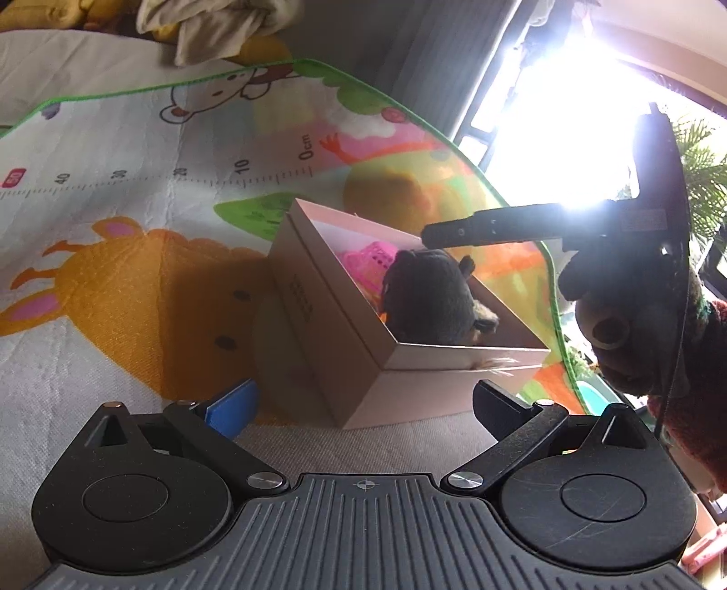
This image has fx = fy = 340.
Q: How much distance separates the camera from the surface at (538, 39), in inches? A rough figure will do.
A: 58 in
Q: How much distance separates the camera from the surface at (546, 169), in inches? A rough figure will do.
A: 89 in
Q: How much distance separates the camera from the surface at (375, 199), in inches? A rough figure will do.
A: 18 in
